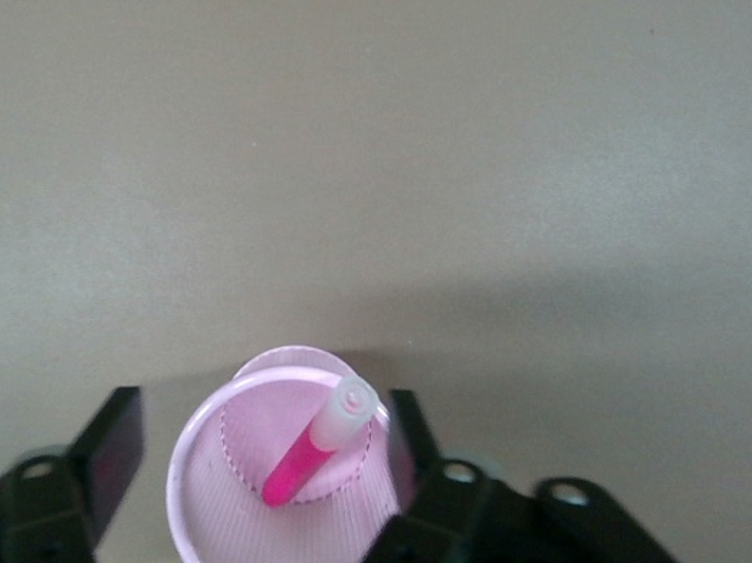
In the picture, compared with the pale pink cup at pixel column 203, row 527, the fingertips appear higher.
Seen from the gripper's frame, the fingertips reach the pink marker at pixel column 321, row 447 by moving 1.9cm right, 2.7cm down and 4.5cm forward.
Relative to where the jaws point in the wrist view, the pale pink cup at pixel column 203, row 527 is 6.2cm down.
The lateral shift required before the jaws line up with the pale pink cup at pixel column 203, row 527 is 2.7cm left.
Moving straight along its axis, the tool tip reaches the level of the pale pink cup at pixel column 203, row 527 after 4.9cm.
